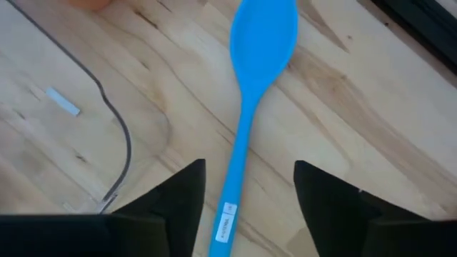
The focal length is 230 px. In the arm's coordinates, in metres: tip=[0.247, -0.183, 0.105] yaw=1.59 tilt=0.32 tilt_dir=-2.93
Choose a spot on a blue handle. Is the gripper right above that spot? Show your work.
Blue handle: at (224, 227)
Spot straight below the gripper: (247, 143)
Offset right in the picture ≈ -0.023 m
Offset up in the picture ≈ -0.082 m
Picture right, in the arm's axes = (cos(yaw), sin(yaw)) = (cos(1.59), sin(1.59)) = (-0.019, 1.000)
Picture up, in the arm's axes = (-sin(yaw), cos(yaw)) = (-1.000, -0.019)
Move = offset right × picture right + offset up × picture up = -0.023 × (-0.019, 1.000) + (-0.082) × (-1.000, -0.019) = (0.082, -0.021) m
Goal = tip + move = (0.247, -0.183) + (0.082, -0.021) = (0.329, -0.204) m
Distance to move = √(0.082² + (-0.021)²) = 0.085 m
Lined up (within 0.02 m)? 0.085 ≥ 0.02, so no
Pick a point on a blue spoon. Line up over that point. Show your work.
Blue spoon: at (265, 22)
Spot straight below the gripper: (247, 143)
Offset right in the picture ≈ 0.015 m
Offset up in the picture ≈ 0.108 m
Picture right, in the arm's axes = (cos(yaw), sin(yaw)) = (cos(1.59), sin(1.59)) = (-0.019, 1.000)
Picture up, in the arm's axes = (-sin(yaw), cos(yaw)) = (-1.000, -0.019)
Move = offset right × picture right + offset up × picture up = 0.015 × (-0.019, 1.000) + 0.108 × (-1.000, -0.019) = (-0.108, 0.013) m
Goal = tip + move = (0.247, -0.183) + (-0.108, 0.013) = (0.139, -0.170) m
Distance to move = √((-0.108)² + 0.013²) = 0.109 m
Lined up already (within 0.02 m)? 0.109 ≥ 0.02, so no
